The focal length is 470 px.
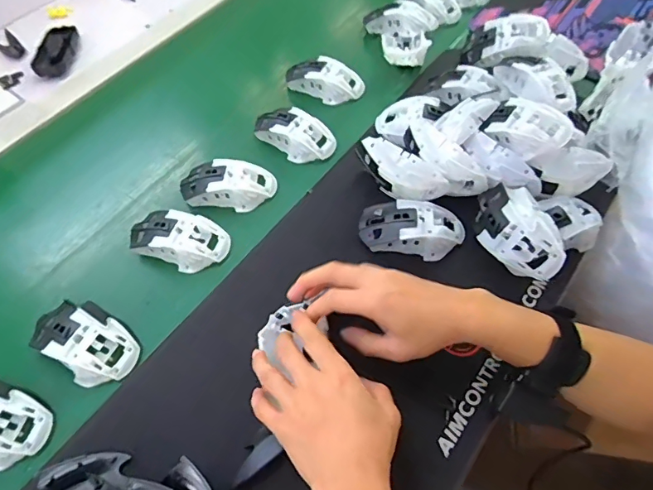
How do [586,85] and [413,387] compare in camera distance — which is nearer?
[413,387]

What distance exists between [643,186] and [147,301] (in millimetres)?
565

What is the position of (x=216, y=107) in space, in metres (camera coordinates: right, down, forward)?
(-0.396, -0.497, 1.676)

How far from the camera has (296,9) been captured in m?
1.60

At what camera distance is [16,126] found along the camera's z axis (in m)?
0.68

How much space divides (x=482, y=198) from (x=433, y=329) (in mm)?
203

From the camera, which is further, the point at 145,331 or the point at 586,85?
the point at 586,85

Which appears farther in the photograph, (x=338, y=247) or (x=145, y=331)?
(x=338, y=247)

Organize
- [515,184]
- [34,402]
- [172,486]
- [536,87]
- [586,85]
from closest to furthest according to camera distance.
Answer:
[172,486]
[34,402]
[515,184]
[536,87]
[586,85]

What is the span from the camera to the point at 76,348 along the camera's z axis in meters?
0.45

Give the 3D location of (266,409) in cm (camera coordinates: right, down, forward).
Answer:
(-4.9, 13.5, 38.1)

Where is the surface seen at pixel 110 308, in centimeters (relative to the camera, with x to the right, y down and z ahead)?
(-24.3, 7.1, 52.4)

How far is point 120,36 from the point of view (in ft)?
2.55

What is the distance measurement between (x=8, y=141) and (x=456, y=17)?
0.71 meters

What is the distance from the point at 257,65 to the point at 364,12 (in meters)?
0.43

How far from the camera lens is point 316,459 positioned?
0.33m

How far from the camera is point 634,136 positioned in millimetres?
570

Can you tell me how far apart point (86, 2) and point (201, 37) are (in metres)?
0.78

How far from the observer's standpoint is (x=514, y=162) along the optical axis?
0.51 metres

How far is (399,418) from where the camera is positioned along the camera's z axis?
0.37 metres

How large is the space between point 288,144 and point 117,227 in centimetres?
23.8

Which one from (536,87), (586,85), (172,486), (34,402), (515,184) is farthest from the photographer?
(586,85)

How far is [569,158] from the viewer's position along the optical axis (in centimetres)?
50.6
